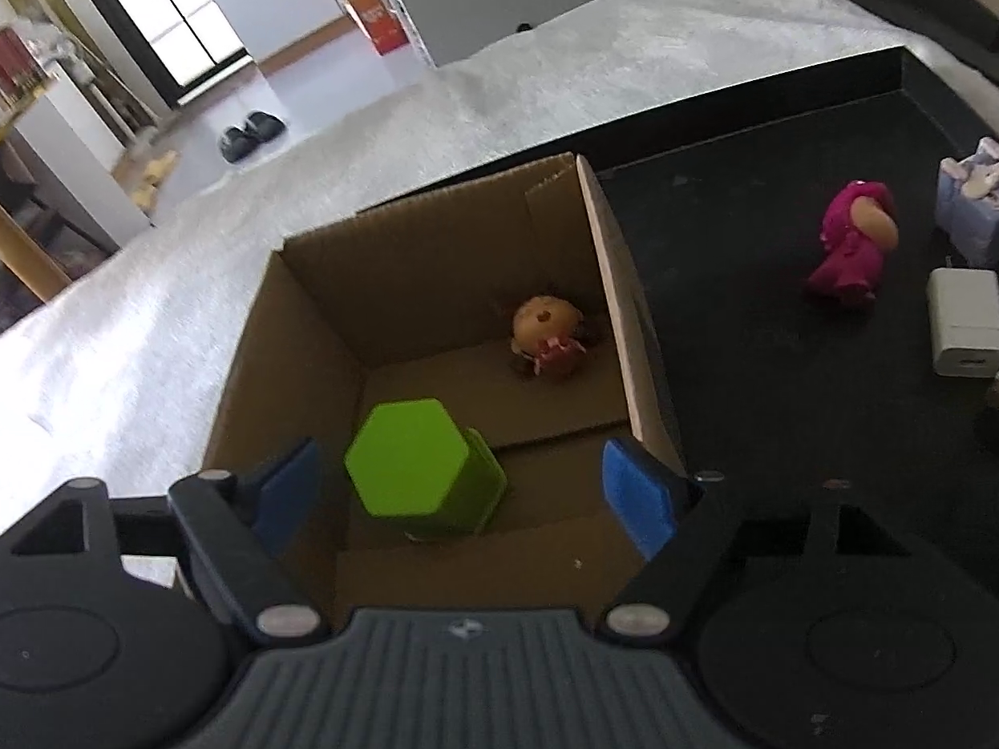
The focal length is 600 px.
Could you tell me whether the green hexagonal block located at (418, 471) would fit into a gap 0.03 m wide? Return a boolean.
false

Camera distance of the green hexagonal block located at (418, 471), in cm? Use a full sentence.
The green hexagonal block located at (418, 471) lies at roughly 21 cm from the camera.

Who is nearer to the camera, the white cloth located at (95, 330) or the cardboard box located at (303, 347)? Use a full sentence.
Of the two, the white cloth located at (95, 330) and the cardboard box located at (303, 347), the one nearest the camera is the cardboard box.

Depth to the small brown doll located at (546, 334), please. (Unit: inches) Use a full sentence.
The small brown doll located at (546, 334) appears at a camera distance of 10 in.

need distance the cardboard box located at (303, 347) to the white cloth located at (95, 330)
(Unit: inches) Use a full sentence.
The real-world distance between the cardboard box located at (303, 347) and the white cloth located at (95, 330) is approximately 17 in.

